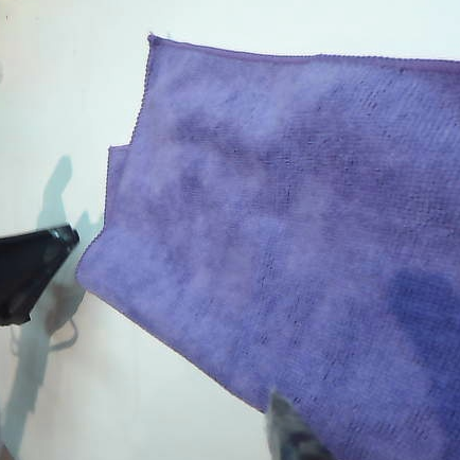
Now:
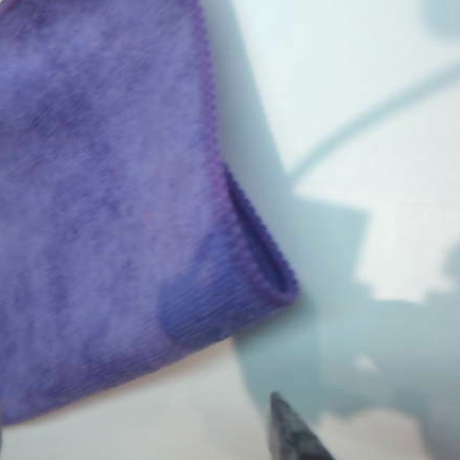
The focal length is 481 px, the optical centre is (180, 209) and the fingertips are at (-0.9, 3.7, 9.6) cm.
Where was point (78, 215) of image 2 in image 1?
[418, 313]
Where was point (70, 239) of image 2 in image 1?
[390, 321]
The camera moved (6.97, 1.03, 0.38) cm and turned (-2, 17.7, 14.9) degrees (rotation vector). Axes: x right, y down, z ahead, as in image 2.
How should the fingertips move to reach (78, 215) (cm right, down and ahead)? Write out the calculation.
In image 1: (418, 313)
Lens distortion: small
With the camera's turn undone = (418, 313) rotated by (2, -17.7, -14.9) degrees = (268, 246)
Parallax in x = 268 - 78 = 190 px
Pixels from centre = 268 - 180 = 88 px
Depth = (focal length * move right - pixels from centre * move ahead) / parallax = (481 * 6.97 - 88 * 0.38) / 190 = (3352.57 - 33.44) / 190 = 3319.13 / 190 = 17.5 cm
Right of the camera = (x - centre x) * depth / focal length = (78 - 180) * 17.5 / 481 = -3.7 cm
Down from the camera = (y - centre y) * depth / focal length = (215 - 209) * 17.5 / 481 = 0.2 cm
Offset = (right, down, depth) - fingertips = (-3.7, 0.2, 17.5) - (-0.9, 3.7, 9.6) = (-2.8, -3.5, 7.9) cm
Between the fingers? no
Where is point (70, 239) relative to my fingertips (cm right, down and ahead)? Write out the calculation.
In image 1: (390, 321)
Lens distortion: small
With the camera's turn undone = (390, 321) rotated by (2, -17.7, -14.9) degrees = (247, 261)
Parallax in x = 247 - 70 = 177 px
Pixels from centre = 247 - 180 = 67 px
Depth = (focal length * move right - pixels from centre * move ahead) / parallax = (481 * 6.97 - 67 * 0.38) / 177 = (3352.57 - 25.46) / 177 = 3327.11 / 177 = 18.8 cm
Right of the camera = (x - centre x) * depth / focal length = (70 - 180) * 18.8 / 481 = -4.3 cm
Down from the camera = (y - centre y) * depth / focal length = (239 - 209) * 18.8 / 481 = 1.2 cm
Offset = (right, down, depth) - fingertips = (-4.3, 1.2, 18.8) - (-0.9, 3.7, 9.6) = (-3.4, -2.5, 9.2) cm
Between the fingers? no
